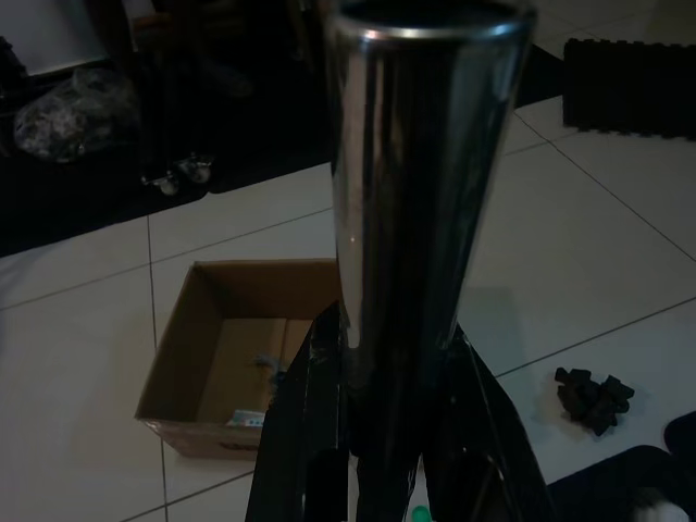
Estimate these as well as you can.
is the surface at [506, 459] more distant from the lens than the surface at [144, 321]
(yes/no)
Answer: no
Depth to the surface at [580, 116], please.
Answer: The surface at [580, 116] sits about 107.0 cm away.
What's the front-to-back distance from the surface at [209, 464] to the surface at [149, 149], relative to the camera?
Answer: 34.2 cm farther.
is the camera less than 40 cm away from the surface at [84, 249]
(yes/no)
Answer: no
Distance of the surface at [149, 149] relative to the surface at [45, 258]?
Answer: The distance is about 33.5 cm.
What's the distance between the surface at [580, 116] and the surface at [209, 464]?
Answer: It's about 112.2 cm.
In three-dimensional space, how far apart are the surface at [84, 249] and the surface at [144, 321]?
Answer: Around 28.5 cm.
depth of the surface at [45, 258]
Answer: Roughly 95.1 cm from the viewpoint.
